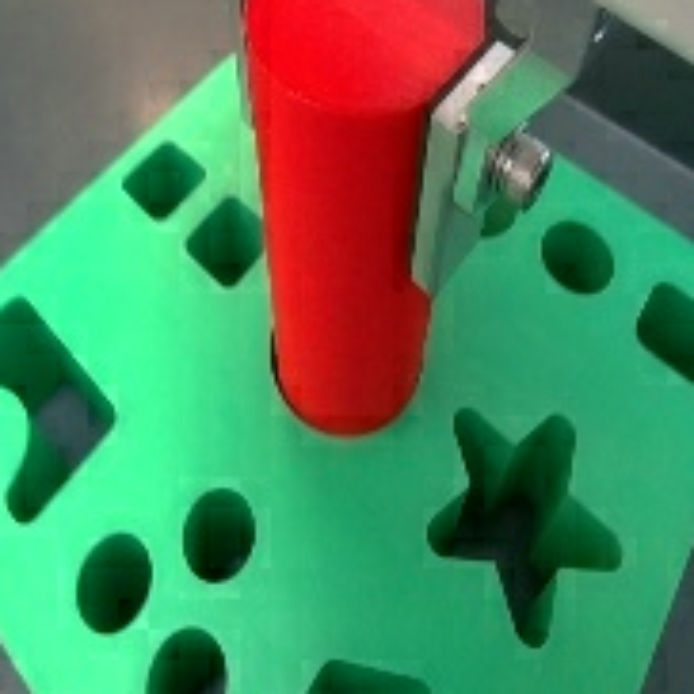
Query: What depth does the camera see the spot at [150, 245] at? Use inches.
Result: 8.8 in
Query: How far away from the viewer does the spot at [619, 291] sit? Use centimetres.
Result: 21.6 cm
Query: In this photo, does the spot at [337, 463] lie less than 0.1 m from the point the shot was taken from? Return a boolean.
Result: False
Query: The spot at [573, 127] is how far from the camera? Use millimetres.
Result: 317 mm
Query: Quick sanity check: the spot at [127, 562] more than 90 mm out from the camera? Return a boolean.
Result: True
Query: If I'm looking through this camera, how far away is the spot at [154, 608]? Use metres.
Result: 0.170 m
